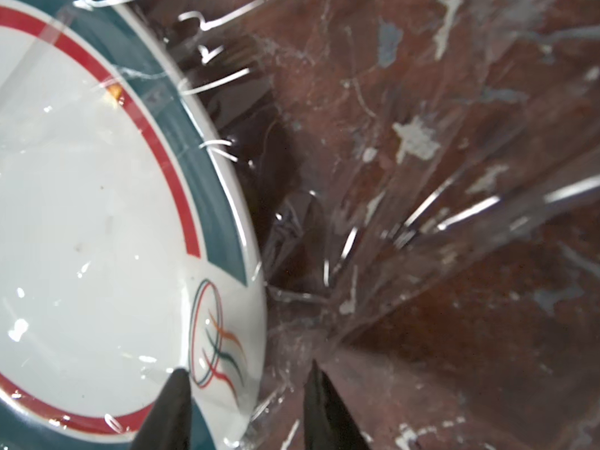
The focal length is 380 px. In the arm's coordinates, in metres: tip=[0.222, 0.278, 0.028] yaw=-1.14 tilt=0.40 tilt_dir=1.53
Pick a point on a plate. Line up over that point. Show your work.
Plate: at (57, 270)
Spot straight below the gripper: (255, 369)
Error right in the picture ≈ -0.075 m
Error up in the picture ≈ 0.007 m
Picture right, in the arm's axes = (cos(yaw), sin(yaw)) = (cos(-1.14), sin(-1.14)) = (0.418, -0.909)
Picture up, in the arm's axes = (-sin(yaw), cos(yaw)) = (0.909, 0.418)
Move = error right × picture right + error up × picture up = -0.075 × (0.418, -0.909) + 0.007 × (0.909, 0.418) = (-0.025, 0.071) m
New position = tip + move = (0.222, 0.278) + (-0.025, 0.071) = (0.197, 0.349) m
Length of the move = √((-0.025)² + 0.071²) = 0.075 m
Lined up already (within 0.02 m)? 0.075 ≥ 0.02, so no
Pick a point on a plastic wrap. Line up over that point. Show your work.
Plastic wrap: at (428, 73)
Spot straight below the gripper: (255, 369)
Error right in the picture ≈ 0.034 m
Error up in the picture ≈ 0.071 m
Picture right, in the arm's axes = (cos(yaw), sin(yaw)) = (cos(-1.14), sin(-1.14)) = (0.418, -0.909)
Picture up, in the arm's axes = (-sin(yaw), cos(yaw)) = (0.909, 0.418)
Move = error right × picture right + error up × picture up = 0.034 × (0.418, -0.909) + 0.071 × (0.909, 0.418) = (0.079, -0.001) m
New position = tip + move = (0.222, 0.278) + (0.079, -0.001) = (0.301, 0.277) m
Length of the move = √(0.079² + (-0.001)²) = 0.079 m
Lined up already (within 0.02 m)? 0.079 ≥ 0.02, so no
